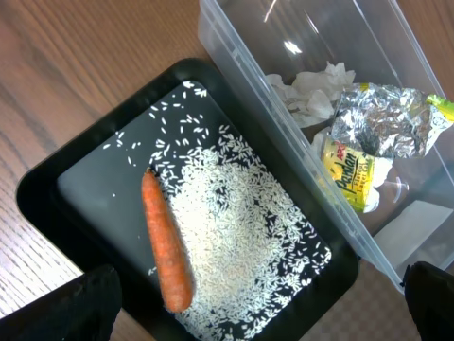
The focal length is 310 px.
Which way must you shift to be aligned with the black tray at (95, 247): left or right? Left, as far as I can tell.
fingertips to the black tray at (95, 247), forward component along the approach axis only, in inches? About 5.7 in along the axis.
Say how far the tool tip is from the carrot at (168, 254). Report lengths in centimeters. About 19.9 cm.
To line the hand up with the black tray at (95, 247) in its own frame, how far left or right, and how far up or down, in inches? You'd move 5.8 in left and 4.4 in down.
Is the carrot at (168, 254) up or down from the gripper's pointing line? Move the gripper down.
